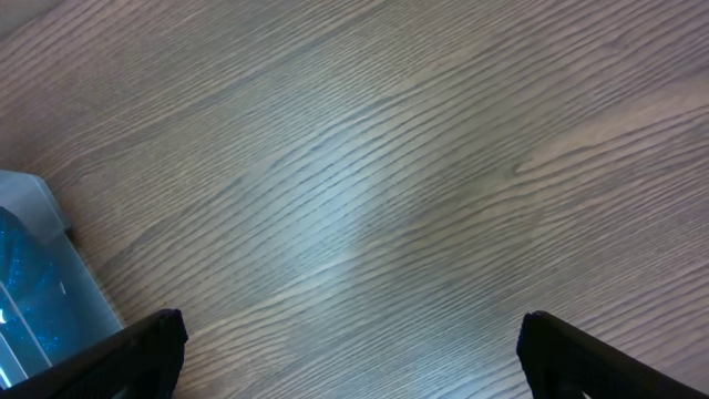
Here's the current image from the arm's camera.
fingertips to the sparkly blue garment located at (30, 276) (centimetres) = 36.6
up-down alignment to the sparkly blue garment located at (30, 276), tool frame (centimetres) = down by 12.5
